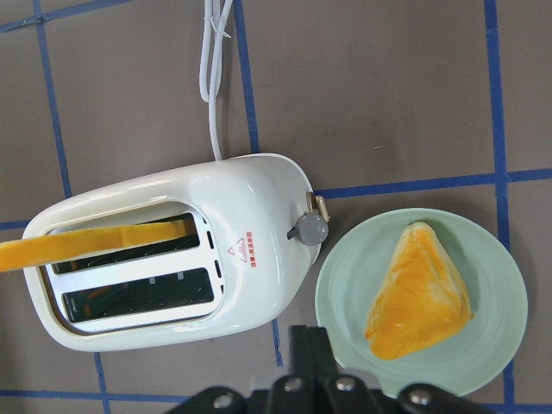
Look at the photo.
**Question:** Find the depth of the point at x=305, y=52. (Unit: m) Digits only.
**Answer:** 0.404

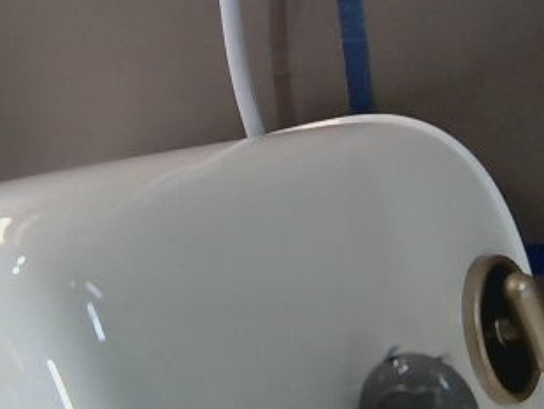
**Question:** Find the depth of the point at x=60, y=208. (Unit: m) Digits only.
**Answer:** 0.152

